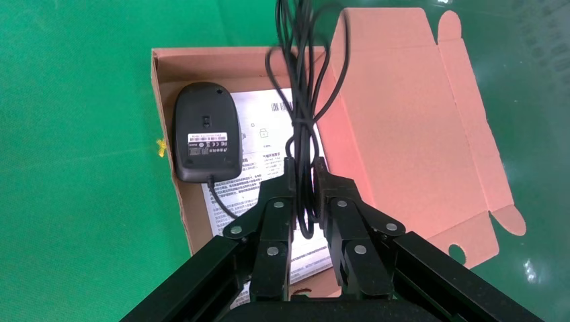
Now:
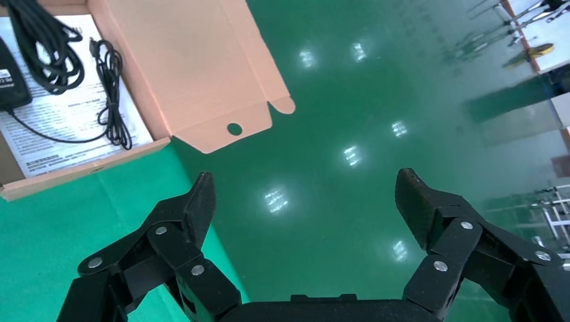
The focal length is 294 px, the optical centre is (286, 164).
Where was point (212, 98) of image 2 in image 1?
[433, 209]
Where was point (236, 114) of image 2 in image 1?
[457, 231]
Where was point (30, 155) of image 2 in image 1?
hidden
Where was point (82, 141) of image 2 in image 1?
hidden
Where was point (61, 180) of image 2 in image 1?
hidden
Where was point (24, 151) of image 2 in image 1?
hidden
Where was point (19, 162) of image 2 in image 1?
hidden
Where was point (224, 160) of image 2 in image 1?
hidden
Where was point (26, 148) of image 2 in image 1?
hidden
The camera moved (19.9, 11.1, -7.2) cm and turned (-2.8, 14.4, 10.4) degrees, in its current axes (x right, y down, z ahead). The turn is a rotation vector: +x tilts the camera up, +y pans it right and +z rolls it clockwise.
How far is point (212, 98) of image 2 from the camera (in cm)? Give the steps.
Same point in image 1: (433, 209)
Lens distortion: small
Corrected for the turn = (433, 209) rotated by (2.8, -14.4, -10.4) degrees = (353, 173)
Parallax in x = 353 - 212 = 141 px
Pixels from centre = 353 - 286 = 67 px
Depth = (focal length * move right - pixels from centre * move ahead) / parallax = (294 * 19.9 - 67 * (-7.2)) / 141 = (5850.6 - (-482.4)) / 141 = 6333 / 141 = 44.9 cm
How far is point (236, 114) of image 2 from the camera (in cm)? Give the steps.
Same point in image 1: (457, 231)
Lens distortion: small
Corrected for the turn = (457, 231) rotated by (2.8, -14.4, -10.4) degrees = (375, 188)
Parallax in x = 375 - 236 = 139 px
Pixels from centre = 375 - 286 = 89 px
Depth = (focal length * move right - pixels from centre * move ahead) / parallax = (294 * 19.9 - 89 * (-7.2)) / 139 = (5850.6 - (-640.8)) / 139 = 6491.4 / 139 = 46.7 cm
